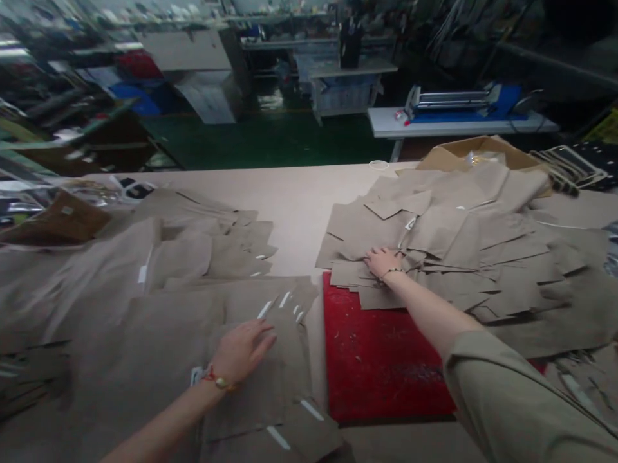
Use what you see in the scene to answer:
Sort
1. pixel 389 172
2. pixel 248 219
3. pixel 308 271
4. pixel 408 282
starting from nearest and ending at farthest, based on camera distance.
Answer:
pixel 408 282 → pixel 308 271 → pixel 248 219 → pixel 389 172

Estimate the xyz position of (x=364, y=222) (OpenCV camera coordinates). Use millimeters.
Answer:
(197, -39, 698)

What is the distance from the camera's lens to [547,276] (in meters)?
0.457

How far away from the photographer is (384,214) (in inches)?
27.18

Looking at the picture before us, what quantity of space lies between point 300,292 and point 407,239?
37.6cm

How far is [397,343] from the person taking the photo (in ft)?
1.473

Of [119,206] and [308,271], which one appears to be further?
[119,206]

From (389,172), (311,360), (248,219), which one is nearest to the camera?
(311,360)

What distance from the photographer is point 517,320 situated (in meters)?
0.430

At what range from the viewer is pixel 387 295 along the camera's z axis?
1.690 ft

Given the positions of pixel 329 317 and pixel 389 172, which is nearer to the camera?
pixel 329 317

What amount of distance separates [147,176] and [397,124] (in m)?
1.528

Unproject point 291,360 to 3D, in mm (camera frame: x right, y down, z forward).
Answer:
(-36, 376, 450)

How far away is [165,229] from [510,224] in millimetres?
1049

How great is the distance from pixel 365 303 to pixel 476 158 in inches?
34.42

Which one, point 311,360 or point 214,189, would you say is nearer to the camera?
point 311,360

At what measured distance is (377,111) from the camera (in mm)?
1455

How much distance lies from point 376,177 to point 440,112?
3.335ft

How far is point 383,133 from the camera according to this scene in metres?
1.325

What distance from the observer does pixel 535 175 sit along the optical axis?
0.556 m

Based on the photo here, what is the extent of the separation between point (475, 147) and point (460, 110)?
2.694ft

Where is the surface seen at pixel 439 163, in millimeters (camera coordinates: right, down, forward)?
(531, -367, 781)

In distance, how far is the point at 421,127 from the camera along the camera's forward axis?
1310 millimetres
